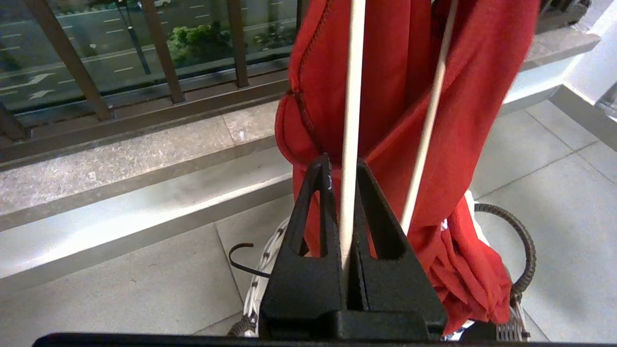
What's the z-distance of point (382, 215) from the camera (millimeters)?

103

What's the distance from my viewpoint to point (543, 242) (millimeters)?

857

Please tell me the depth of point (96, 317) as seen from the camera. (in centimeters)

67.7

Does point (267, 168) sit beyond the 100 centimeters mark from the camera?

no

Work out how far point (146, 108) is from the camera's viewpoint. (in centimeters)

58.7

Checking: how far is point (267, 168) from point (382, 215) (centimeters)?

69.1

